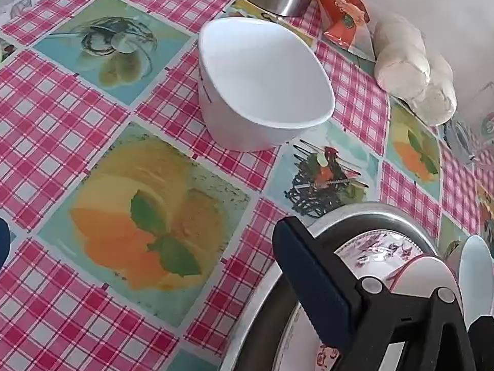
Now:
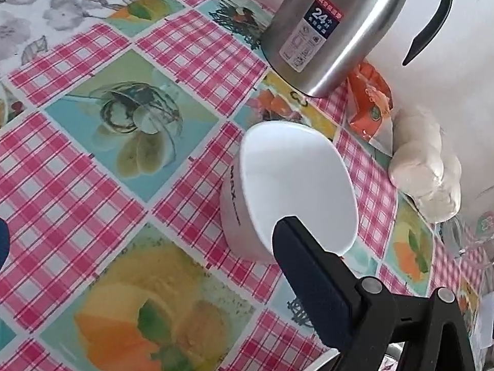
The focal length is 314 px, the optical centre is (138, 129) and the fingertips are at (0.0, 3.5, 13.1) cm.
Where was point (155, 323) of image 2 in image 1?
[148, 213]
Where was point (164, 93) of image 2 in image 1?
[138, 22]
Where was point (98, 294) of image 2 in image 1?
[90, 187]
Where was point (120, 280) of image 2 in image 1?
[110, 173]
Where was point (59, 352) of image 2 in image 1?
[57, 249]
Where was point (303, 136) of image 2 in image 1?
[264, 30]
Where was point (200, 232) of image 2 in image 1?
[183, 127]
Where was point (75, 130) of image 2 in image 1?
[60, 57]
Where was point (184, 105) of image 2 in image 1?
[157, 29]
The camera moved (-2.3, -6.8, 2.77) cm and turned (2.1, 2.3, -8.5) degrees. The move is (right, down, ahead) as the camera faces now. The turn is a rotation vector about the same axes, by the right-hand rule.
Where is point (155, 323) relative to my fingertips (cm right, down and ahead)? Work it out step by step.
Match in image 1: (148, 213)
Lens distortion: too large to triangulate
Depth ~ 18.9 cm
Right of the camera ~ 1.1 cm
Down from the camera ~ 13.6 cm
From the fingertips = (right, down, depth) - fingertips = (1.1, 13.6, 18.9) - (0.0, 3.5, 13.1) = (1.1, 10.1, 5.8) cm
If I closed now, would that point be between the fingertips? no
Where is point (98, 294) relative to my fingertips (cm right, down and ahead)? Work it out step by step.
Match in image 1: (90, 187)
Lens distortion: too large to triangulate
Depth ~ 19.2 cm
Right of the camera ~ -2.8 cm
Down from the camera ~ 11.2 cm
From the fingertips = (right, down, depth) - fingertips = (-2.8, 11.2, 19.2) - (0.0, 3.5, 13.1) = (-2.8, 7.7, 6.1) cm
If I closed now, would that point be between the fingertips? no
